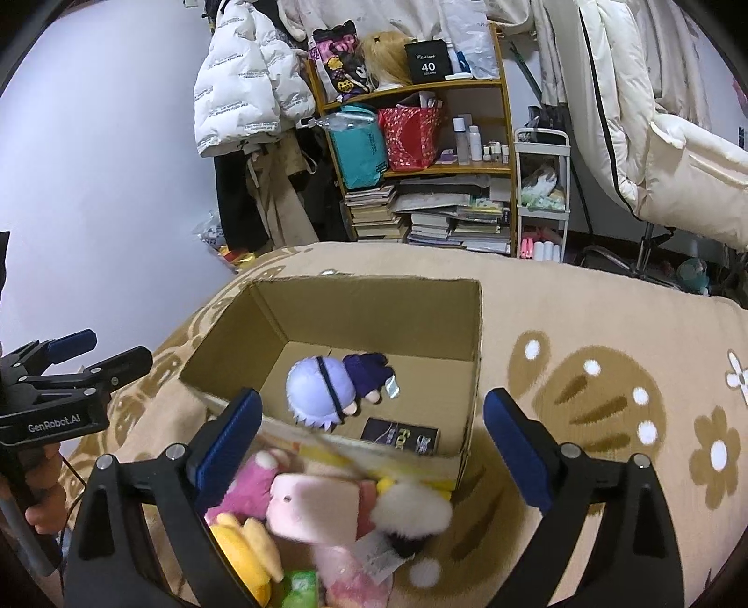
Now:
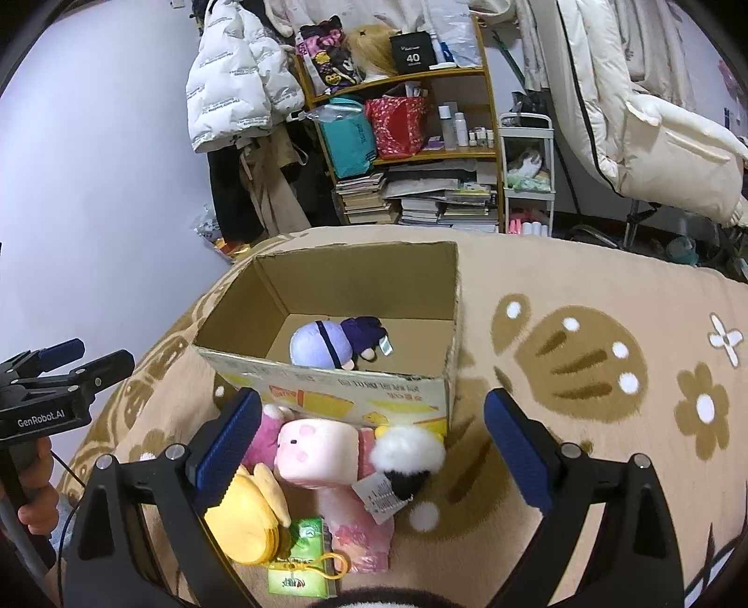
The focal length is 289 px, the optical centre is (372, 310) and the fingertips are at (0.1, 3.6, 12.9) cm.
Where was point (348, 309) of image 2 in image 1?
[353, 342]
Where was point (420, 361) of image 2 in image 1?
[430, 409]
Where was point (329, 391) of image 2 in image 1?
[327, 443]
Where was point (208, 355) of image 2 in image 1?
[196, 393]
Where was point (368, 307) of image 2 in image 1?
[375, 342]
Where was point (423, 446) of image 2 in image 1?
[429, 508]
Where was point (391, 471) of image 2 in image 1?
[393, 533]
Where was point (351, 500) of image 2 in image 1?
[348, 559]
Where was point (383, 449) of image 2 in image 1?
[385, 506]
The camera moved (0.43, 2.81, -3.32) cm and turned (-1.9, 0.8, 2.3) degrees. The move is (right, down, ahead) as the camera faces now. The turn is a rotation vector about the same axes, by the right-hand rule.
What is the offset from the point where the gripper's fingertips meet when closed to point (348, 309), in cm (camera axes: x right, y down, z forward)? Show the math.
In image 1: (353, 342)
Lens distortion: small
Without the rotation = (353, 342) rotated by (1.9, -0.8, -2.3) degrees = (350, 333)
Disparity in y = 333 - 309 = 24 px
Pixels from centre = 333 - 310 = 23 px
Depth = (focal length · move down - pixels from centre · move ahead) / disparity = (289 · 2.81 - 23 · (-3.32)) / 24 = (812.09 - (-76.36)) / 24 = 888.45 / 24 = 37.0 cm
Right of the camera = (x - centre x) · depth / focal length = (348 - 372) · 37.0 / 289 = -3.1 cm
Down from the camera = (y - centre y) · depth / focal length = (309 - 310) · 37.0 / 289 = -0.1 cm
From the fingertips = (right, down, depth) - fingertips = (-3.1, -0.1, 37.0) - (0.1, 3.6, 12.9) = (-3.2, -3.7, 24.1) cm
Would closing now pinch that exact spot? no
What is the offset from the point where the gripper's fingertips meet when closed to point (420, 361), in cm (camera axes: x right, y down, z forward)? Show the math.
In image 1: (430, 409)
Lens distortion: too large to triangulate
Depth ≈ 30.4 cm
Right of the camera ≈ 5.2 cm
Down from the camera ≈ 5.5 cm
From the fingertips = (right, down, depth) - fingertips = (5.2, 5.5, 30.4) - (0.1, 3.6, 12.9) = (5.1, 1.9, 17.5) cm
Would closing now pinch that exact spot? no
